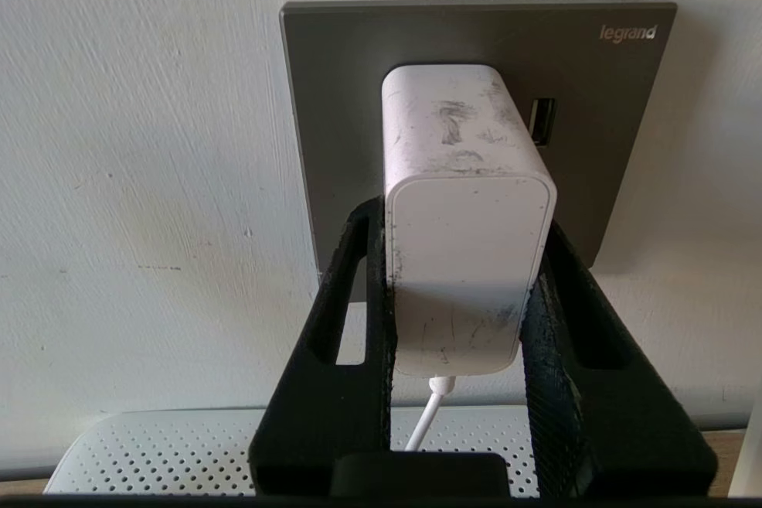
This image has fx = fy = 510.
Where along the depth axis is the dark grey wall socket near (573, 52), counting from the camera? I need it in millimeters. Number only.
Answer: 116
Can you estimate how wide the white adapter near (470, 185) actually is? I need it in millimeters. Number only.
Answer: 29
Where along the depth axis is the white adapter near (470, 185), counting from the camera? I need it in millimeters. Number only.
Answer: 86
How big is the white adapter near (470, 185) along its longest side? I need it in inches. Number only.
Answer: 3
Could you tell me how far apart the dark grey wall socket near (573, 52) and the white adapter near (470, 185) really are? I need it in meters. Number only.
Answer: 0.05
